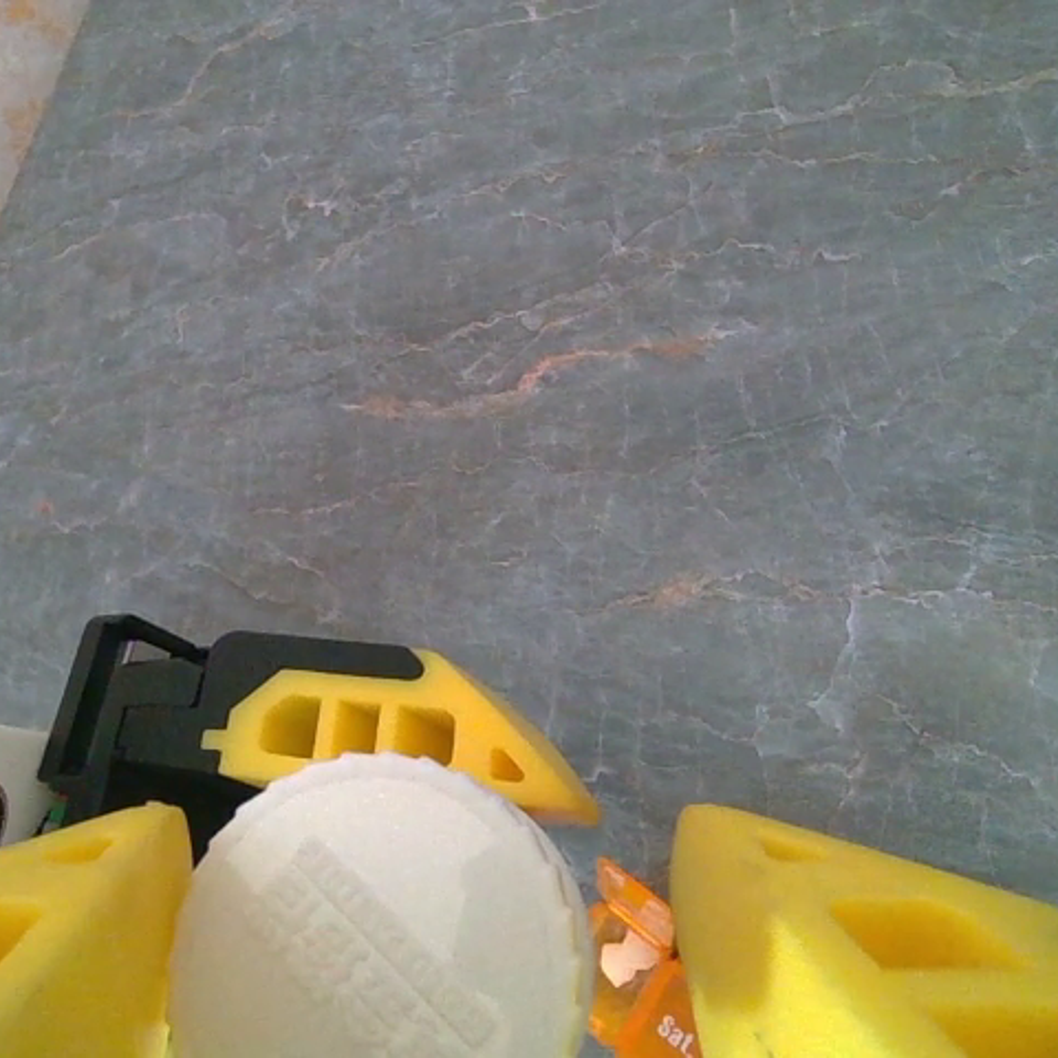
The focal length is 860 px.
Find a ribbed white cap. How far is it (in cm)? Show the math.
Pixel: (378, 915)
Opposite edges: (184, 905), (583, 905)
Size in pixels = 583 − 184 = 399 px
Physical size ≈ 4.0 cm
Distance from the camera = focal length × physical size / size in pixels = 860 × 4.0 / 399 = 8.6 cm
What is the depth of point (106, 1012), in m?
0.071
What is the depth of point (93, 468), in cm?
50.2
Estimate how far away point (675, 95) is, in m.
0.371
